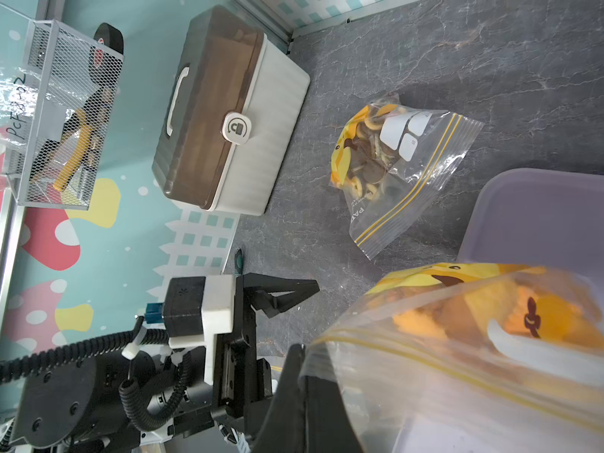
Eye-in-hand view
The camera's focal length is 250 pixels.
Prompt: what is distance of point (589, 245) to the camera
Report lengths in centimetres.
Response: 21.9

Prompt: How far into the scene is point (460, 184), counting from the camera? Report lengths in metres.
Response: 0.303

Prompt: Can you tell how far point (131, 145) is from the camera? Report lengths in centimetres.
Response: 55.5

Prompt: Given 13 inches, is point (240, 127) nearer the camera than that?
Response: No

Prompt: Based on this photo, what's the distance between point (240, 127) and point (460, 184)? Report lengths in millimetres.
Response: 361

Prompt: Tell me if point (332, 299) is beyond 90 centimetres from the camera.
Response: No

